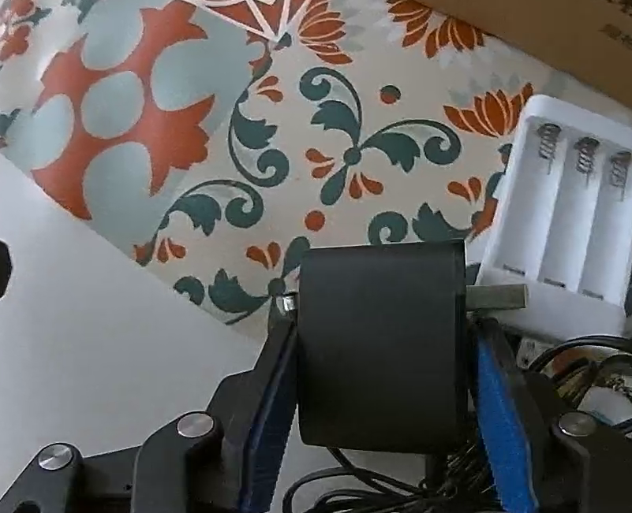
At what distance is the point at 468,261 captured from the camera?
14.5 cm

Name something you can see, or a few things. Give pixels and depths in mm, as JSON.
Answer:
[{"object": "black adapter", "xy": [382, 346], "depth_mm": 112}]

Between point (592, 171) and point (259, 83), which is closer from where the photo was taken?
point (592, 171)

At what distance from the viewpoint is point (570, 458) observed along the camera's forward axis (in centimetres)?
6.6

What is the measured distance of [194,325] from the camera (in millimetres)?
152

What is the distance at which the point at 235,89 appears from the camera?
16.2cm

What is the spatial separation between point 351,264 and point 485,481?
0.228 ft

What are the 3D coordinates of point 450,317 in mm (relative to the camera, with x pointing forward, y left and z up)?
(108, -30, -14)

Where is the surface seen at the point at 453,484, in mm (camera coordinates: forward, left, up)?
(117, -35, -62)

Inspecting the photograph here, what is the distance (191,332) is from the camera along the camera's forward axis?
5.99 inches

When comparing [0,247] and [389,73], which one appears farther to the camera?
[389,73]

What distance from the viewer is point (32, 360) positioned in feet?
0.519

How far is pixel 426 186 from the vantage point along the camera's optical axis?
0.150 m

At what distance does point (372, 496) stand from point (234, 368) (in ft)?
0.189

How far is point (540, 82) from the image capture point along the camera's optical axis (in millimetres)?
150

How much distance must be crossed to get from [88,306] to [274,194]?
0.252 ft

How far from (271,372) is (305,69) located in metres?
0.107

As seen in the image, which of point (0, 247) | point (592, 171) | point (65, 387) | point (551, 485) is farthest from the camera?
point (65, 387)
